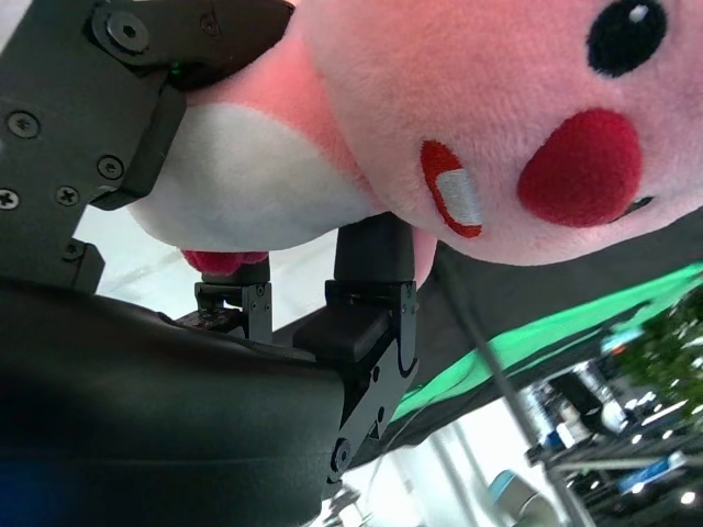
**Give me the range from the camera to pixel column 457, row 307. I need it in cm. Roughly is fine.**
74

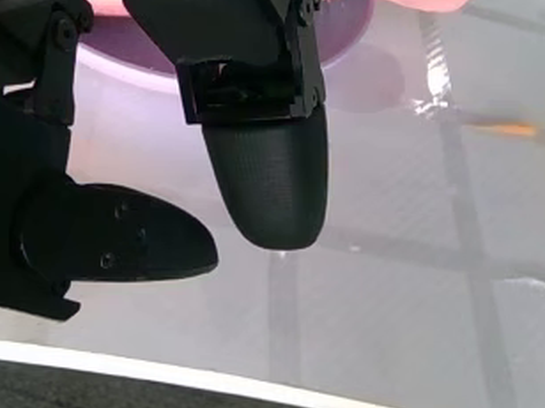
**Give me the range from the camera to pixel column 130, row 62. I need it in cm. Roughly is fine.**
29

